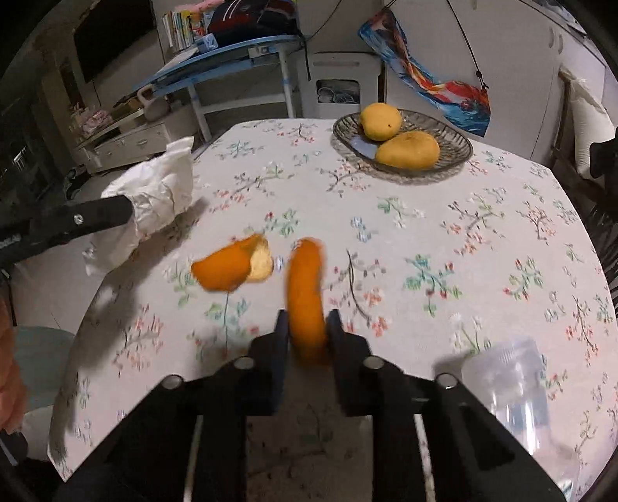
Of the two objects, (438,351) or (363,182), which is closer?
(438,351)

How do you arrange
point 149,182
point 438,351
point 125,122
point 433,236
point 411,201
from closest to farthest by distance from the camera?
1. point 438,351
2. point 149,182
3. point 433,236
4. point 411,201
5. point 125,122

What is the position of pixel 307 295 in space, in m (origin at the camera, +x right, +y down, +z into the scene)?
(-0.001, 0.023, 0.120)

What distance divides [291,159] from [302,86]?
3.091 ft

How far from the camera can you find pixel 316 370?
0.109m

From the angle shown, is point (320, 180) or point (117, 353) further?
point (320, 180)

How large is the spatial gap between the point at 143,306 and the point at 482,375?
0.728ft

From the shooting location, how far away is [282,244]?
6.40 inches

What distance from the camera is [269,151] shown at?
24.7 centimetres

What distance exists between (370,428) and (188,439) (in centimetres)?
8.1

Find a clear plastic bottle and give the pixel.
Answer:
(516, 388)

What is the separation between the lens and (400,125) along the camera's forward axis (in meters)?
0.228

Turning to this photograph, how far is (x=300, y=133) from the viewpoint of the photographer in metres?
0.266

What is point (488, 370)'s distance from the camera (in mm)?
92

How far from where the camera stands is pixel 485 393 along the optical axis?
0.084 metres

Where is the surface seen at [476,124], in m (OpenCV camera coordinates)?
(0.693, -0.538, 0.713)

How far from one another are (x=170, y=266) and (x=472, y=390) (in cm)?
21.4

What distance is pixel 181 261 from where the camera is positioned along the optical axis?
0.533 feet

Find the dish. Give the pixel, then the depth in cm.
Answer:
(457, 147), 20.0 cm
